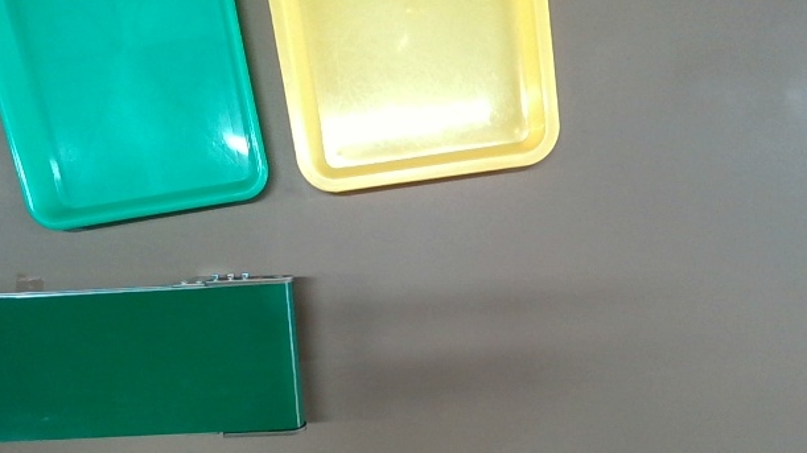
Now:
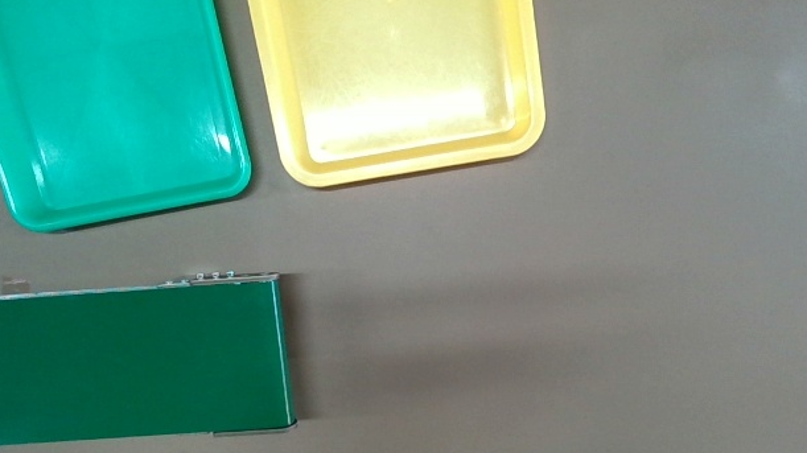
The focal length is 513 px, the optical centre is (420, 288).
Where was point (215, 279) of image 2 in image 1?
[230, 280]
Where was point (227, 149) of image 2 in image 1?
[245, 153]
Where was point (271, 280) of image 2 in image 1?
[285, 283]
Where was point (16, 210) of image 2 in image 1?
[33, 208]
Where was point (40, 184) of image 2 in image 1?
[57, 182]
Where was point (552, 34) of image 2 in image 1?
[567, 48]
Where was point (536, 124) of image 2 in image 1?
[550, 135]
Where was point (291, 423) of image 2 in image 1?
[300, 425]
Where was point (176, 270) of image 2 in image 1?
[191, 270]
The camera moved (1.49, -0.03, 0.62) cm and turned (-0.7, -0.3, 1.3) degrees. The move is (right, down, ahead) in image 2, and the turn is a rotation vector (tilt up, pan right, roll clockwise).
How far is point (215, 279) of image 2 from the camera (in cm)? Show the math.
Same point in image 1: (230, 280)
Lens distortion: small
With the camera's turn undone = (230, 280) rotated by (0.7, 0.3, -1.3) degrees = (233, 278)
Disparity in x = 233 - 215 = 18 px
Pixels from centre = 233 - 420 = -187 px
Depth = (focal length * move right - pixels from centre * move ahead) / disparity = (513 * 1.49 - (-187) * 0.62) / 18 = (764.37 - (-115.94)) / 18 = 880.31 / 18 = 48.9 cm
